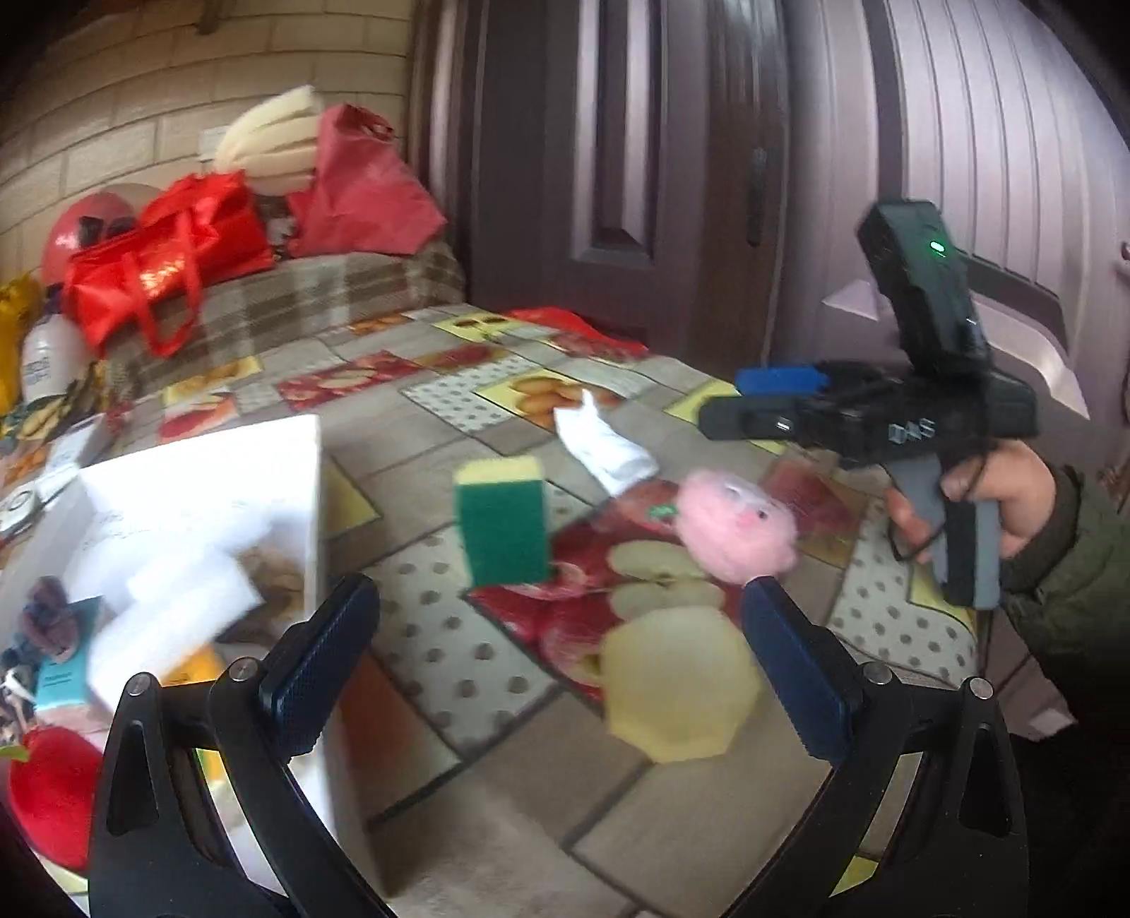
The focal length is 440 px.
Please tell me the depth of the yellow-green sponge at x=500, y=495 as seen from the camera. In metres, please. approx. 0.190m
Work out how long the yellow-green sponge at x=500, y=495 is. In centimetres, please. approx. 6.2cm
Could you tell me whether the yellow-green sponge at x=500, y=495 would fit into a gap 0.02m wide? no
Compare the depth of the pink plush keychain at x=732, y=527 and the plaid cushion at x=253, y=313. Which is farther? the plaid cushion
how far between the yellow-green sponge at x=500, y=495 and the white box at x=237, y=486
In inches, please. approx. 8.8in
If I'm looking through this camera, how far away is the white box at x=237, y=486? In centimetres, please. approx. 25.8cm
